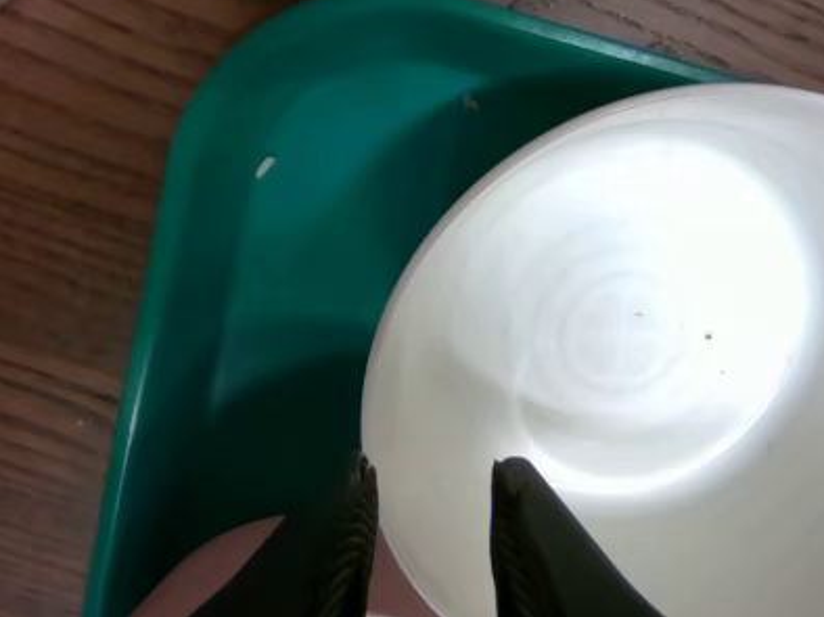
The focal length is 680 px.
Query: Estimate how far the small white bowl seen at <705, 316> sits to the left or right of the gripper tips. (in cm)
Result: right: 6.5
